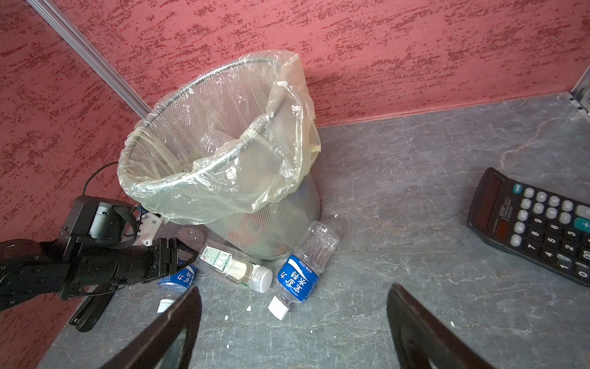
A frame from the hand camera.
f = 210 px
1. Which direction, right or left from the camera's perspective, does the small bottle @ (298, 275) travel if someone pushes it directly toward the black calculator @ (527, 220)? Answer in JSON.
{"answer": "right"}
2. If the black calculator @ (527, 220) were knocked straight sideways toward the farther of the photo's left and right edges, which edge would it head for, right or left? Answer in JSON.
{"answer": "left"}
